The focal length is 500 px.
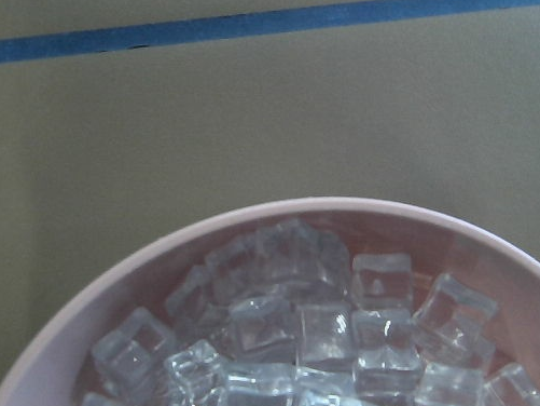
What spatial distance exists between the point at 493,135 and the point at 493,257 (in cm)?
11.2

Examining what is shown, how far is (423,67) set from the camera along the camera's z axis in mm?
233

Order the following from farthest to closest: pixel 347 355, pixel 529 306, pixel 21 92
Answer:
pixel 21 92 > pixel 347 355 > pixel 529 306

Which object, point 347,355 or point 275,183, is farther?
point 275,183

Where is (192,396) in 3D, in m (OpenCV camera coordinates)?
(-0.028, 0.070, 0.181)

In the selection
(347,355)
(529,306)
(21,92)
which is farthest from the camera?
(21,92)

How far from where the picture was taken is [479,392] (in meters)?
0.180

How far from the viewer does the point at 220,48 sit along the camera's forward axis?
226mm

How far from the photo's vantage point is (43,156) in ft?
0.731

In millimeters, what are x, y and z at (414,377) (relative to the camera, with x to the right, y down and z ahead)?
(52, 63, 180)

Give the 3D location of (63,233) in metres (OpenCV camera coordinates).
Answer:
(-0.093, 0.014, 0.225)

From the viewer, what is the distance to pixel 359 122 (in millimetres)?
232

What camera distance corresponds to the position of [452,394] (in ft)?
0.589

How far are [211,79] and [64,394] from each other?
0.141 metres

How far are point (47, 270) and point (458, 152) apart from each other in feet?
0.649

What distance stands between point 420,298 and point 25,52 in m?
0.196

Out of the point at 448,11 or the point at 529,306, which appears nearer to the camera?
the point at 529,306

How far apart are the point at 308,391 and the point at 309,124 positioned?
116 millimetres

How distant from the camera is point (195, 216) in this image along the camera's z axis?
22.9 cm

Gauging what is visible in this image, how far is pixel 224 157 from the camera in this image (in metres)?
0.229

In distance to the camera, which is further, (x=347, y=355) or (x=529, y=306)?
(x=347, y=355)

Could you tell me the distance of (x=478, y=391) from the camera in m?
0.180
